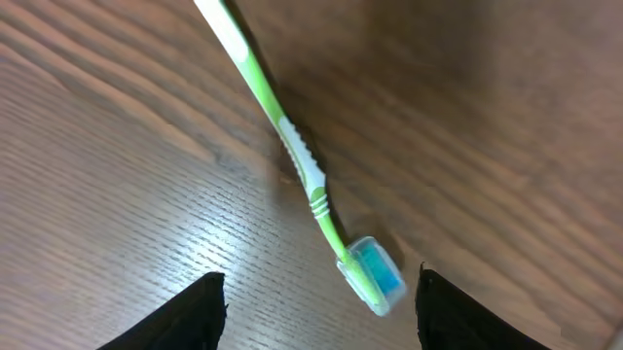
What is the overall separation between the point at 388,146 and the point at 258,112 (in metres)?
0.068

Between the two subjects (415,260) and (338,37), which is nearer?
(338,37)

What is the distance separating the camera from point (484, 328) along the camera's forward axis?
6.1 cm

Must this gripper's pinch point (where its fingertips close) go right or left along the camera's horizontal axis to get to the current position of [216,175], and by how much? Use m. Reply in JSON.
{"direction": "left", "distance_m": 0.048}

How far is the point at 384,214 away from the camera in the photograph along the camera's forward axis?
16.9 centimetres

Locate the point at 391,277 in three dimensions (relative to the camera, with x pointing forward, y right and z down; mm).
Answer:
(163, 40, 53)

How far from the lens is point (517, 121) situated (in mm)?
166

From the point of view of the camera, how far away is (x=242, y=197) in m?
0.161

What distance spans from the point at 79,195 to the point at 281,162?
0.102 meters

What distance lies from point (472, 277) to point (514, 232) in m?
0.034

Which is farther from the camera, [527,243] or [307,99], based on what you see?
[527,243]

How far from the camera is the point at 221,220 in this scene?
0.162 meters

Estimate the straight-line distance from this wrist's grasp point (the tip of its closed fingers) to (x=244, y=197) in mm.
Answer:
78

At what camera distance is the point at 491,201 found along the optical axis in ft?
0.565

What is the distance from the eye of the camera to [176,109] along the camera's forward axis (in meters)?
0.152

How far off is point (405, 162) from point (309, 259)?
0.236ft

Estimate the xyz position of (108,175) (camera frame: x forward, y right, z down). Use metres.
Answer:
(0.155, -0.101, 0.000)

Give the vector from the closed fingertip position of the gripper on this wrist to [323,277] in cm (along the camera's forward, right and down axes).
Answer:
(7.7, 0.6, 2.2)

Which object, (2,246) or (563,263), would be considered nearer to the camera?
(2,246)

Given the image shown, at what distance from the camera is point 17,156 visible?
0.150m

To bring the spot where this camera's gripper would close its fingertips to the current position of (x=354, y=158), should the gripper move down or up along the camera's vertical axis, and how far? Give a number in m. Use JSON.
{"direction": "up", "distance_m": 0.042}

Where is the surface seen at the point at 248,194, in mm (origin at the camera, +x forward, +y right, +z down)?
(161, -33, 10)

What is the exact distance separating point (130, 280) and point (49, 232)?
0.151 feet

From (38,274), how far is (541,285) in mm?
275

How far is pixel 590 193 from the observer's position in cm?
17.6
